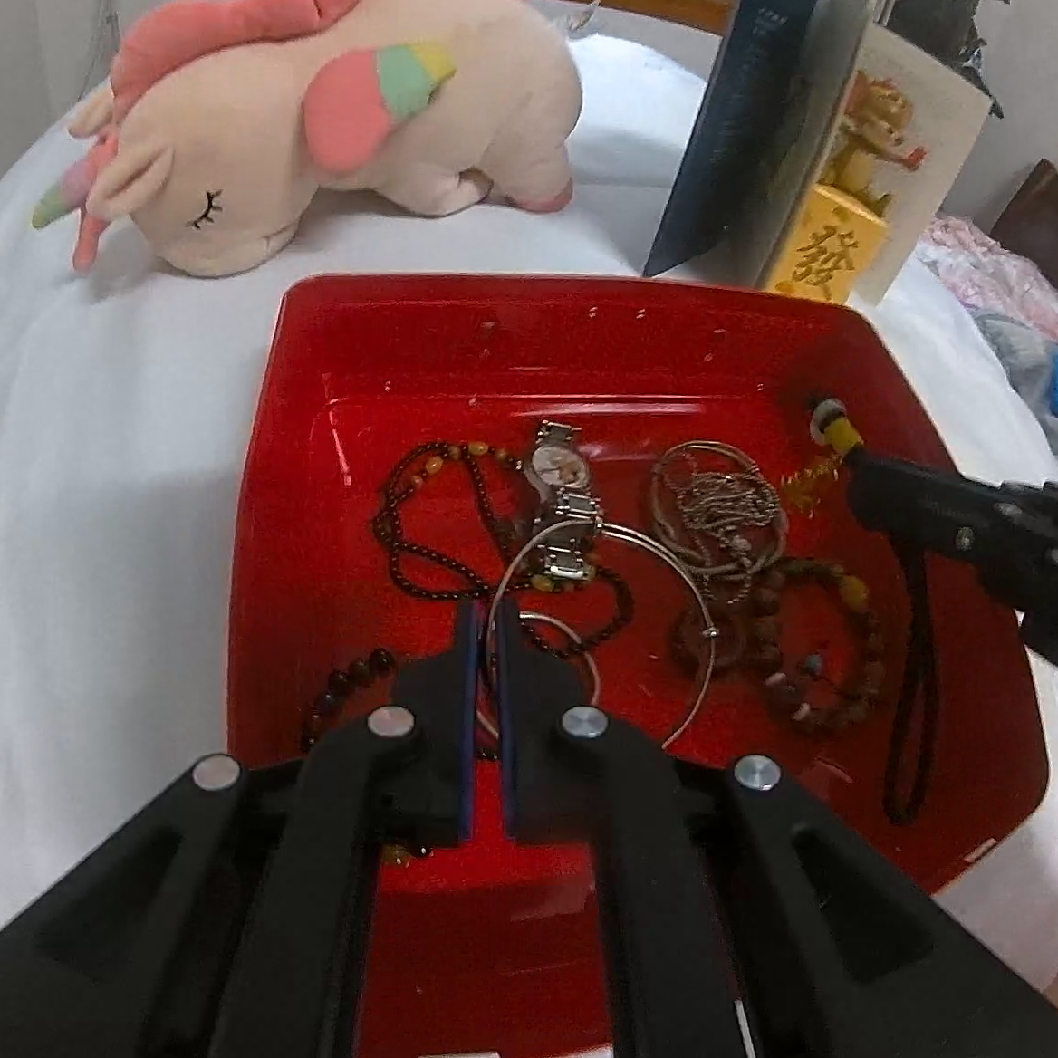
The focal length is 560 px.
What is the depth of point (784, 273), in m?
0.30
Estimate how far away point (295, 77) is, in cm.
19.4
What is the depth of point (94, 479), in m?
0.20
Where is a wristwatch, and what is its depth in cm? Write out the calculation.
Location: (554, 467)
Opposite edges: (539, 504), (595, 496)
Span in pixels = sqrt((595 - 539)**2 + (504 - 496)**2) = 57 px
Physical span ~ 2.1 cm
Distance = focal length * physical span / span in pixels = 560 * 2.1 / 57 = 20.6 cm
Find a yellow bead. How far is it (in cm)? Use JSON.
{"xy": [851, 590], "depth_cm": 19.4}
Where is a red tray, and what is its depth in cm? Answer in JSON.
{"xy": [484, 949], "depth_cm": 12.5}
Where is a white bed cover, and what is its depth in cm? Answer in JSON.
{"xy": [26, 647], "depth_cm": 15.6}
